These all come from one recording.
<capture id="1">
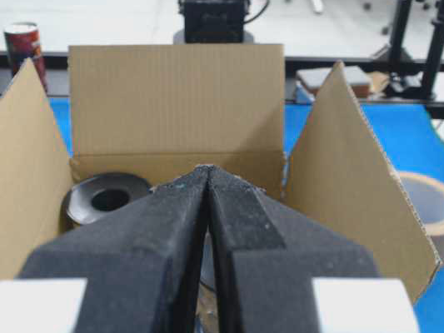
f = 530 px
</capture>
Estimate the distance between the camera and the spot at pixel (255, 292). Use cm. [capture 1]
7.0 cm.
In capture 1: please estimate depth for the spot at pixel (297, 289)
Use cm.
7.1 cm.
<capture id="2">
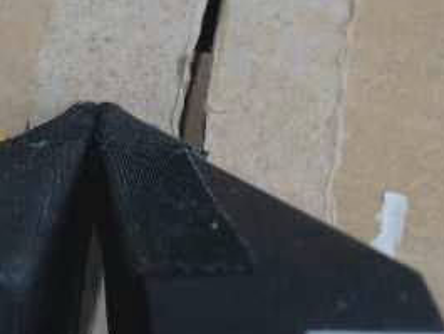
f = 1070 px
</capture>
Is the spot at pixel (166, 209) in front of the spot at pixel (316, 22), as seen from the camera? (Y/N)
Y.
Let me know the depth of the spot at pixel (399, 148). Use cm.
21.3 cm.
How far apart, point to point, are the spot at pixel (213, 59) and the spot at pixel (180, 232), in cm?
12.0 cm.
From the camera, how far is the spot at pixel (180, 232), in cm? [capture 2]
9.3 cm.
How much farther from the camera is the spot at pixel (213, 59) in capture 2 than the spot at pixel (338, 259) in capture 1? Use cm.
13.4 cm.
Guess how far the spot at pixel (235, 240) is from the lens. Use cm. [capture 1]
8.7 cm.
